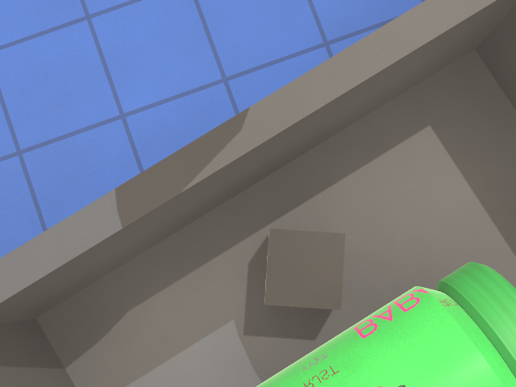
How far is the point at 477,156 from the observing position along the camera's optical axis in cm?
27.6

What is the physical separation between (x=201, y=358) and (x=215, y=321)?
13mm

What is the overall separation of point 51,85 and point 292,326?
4.77 inches

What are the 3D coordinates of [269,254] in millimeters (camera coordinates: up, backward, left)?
(-19, -249, -4)

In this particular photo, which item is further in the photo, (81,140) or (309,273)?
(81,140)

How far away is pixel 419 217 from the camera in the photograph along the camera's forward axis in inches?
10.79

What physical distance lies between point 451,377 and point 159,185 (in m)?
0.09

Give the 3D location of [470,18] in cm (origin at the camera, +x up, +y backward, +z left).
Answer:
(4.7, -21.1, -5.7)

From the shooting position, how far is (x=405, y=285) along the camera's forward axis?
0.27 m

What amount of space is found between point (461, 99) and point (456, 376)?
0.359ft

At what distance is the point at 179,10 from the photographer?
0.29m

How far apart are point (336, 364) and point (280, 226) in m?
0.07

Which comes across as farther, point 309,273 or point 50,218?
point 50,218

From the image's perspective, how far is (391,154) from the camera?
277mm

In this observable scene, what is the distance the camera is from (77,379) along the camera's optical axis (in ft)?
0.88

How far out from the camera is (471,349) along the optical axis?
0.692 feet

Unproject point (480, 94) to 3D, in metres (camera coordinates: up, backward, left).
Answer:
(0.035, -0.279, -0.079)

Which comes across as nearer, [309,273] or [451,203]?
[309,273]

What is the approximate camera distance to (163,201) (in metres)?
0.20

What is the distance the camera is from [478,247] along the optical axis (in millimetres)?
273

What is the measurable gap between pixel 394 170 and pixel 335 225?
2.8cm
